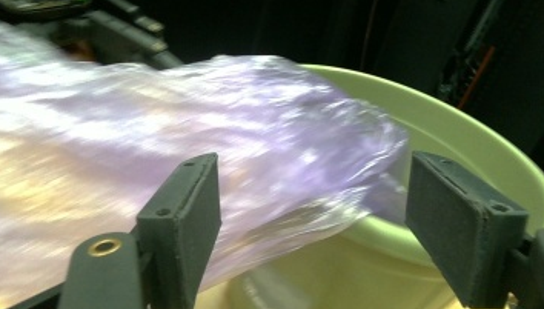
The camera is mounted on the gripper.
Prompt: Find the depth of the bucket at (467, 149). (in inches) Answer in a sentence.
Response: The z-distance from the camera to the bucket at (467, 149) is 10.9 inches.

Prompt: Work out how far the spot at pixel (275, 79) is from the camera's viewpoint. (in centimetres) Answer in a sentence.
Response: Relative to the camera, the spot at pixel (275, 79) sits at a depth of 18.6 centimetres.

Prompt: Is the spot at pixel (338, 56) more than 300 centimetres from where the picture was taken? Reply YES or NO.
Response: NO

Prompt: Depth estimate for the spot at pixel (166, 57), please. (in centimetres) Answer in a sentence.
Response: The spot at pixel (166, 57) sits 21.5 centimetres from the camera.

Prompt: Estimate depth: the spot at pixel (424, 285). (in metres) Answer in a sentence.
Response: The spot at pixel (424, 285) appears at a camera distance of 0.162 metres.

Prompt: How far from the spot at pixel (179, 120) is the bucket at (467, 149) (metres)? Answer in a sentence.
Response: In the real scene, the bucket at (467, 149) and the spot at pixel (179, 120) are separated by 0.242 metres, point to point.

